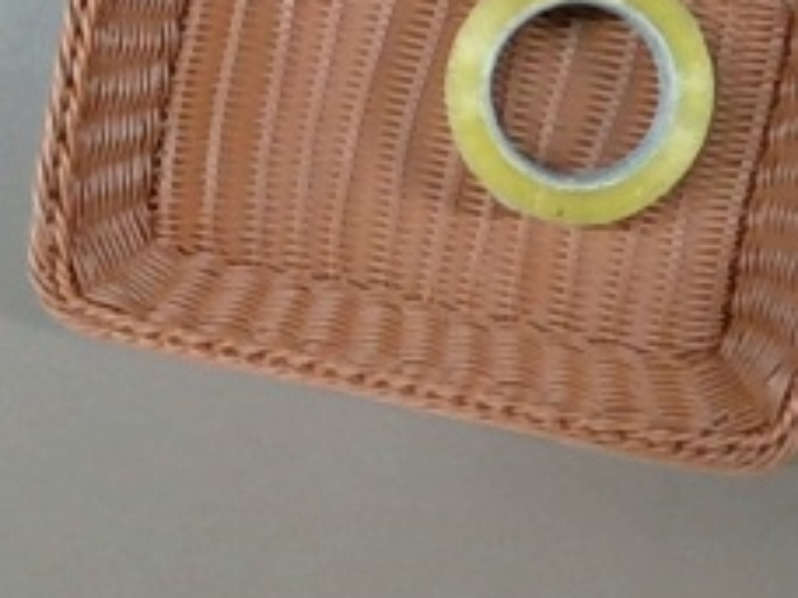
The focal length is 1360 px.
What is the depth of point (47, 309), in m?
0.58
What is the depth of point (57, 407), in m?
0.64
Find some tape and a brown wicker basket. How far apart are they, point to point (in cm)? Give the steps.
Tape: at (561, 197), depth ≈ 57.3 cm
Brown wicker basket: at (260, 197), depth ≈ 63.1 cm
Offset in the image plane ≈ 13.5 cm
Depth offset = 63.1 − 57.3 = 5.8 cm
Straight-line distance = √(offset in the image plane² + depth offset²) = √(13.5² + 5.8²) = 14.7 cm
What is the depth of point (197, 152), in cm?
63.0
